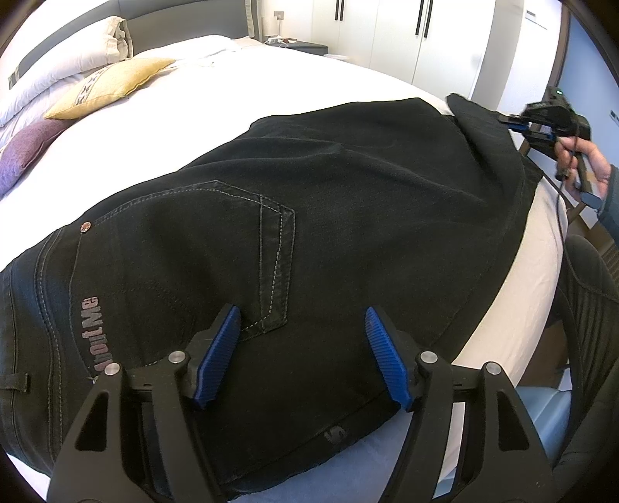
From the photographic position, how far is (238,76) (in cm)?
47.4

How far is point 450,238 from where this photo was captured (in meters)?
0.16

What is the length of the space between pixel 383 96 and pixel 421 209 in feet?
1.28

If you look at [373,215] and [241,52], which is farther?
[241,52]

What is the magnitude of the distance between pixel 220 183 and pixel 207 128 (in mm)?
186

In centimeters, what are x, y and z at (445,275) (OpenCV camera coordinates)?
(9.5, 1.6, 13.9)

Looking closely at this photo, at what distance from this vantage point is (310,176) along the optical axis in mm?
174

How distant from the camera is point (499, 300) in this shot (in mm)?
145

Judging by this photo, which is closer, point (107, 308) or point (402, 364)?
point (402, 364)

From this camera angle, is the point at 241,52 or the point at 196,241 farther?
the point at 241,52

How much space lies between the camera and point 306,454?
7.7 centimetres

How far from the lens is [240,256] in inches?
5.23

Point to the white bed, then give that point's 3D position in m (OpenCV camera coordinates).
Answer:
[270, 77], at (-0.077, -0.413, 0.458)

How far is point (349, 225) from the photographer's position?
0.508 feet

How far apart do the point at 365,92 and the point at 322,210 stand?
0.42m

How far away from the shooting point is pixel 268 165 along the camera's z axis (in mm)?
173

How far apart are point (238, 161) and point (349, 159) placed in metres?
0.09

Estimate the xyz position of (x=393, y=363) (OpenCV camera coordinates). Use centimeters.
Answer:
(3.2, 4.0, 7.5)
